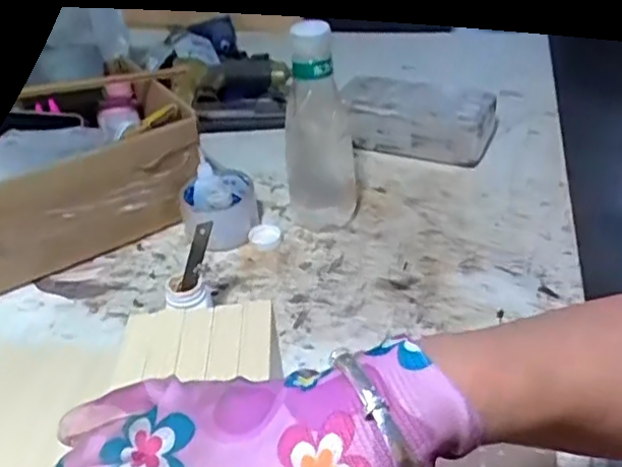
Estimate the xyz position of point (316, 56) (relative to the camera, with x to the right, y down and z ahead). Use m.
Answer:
(0.006, -0.182, 0.666)

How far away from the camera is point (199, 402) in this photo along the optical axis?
0.262 metres

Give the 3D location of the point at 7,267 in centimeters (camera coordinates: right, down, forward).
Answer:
(-32.1, 3.6, 68.8)

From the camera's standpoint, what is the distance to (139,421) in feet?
0.854

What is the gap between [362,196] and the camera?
82.3cm

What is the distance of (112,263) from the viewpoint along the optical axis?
29.42 inches

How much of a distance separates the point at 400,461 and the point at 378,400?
2.2 centimetres

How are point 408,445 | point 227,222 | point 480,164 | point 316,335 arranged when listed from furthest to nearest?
1. point 480,164
2. point 227,222
3. point 316,335
4. point 408,445

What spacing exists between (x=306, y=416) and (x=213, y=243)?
1.700ft

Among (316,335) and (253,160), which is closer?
(316,335)

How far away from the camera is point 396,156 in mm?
863

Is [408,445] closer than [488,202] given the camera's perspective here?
Yes

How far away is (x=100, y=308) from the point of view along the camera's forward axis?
2.244 feet

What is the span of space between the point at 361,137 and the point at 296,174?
19.6 cm

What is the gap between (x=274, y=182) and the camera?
86.5cm

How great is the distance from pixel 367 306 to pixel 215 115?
1.602 feet

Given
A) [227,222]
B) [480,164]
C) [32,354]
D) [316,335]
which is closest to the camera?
[32,354]

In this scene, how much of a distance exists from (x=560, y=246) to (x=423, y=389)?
512 millimetres

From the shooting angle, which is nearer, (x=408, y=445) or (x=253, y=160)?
(x=408, y=445)

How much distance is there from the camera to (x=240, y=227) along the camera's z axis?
0.737 metres

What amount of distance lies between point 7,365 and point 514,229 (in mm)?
521

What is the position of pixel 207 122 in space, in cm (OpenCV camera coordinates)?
(-16.0, -17.2, 100.6)

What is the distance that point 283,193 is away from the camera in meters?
0.820
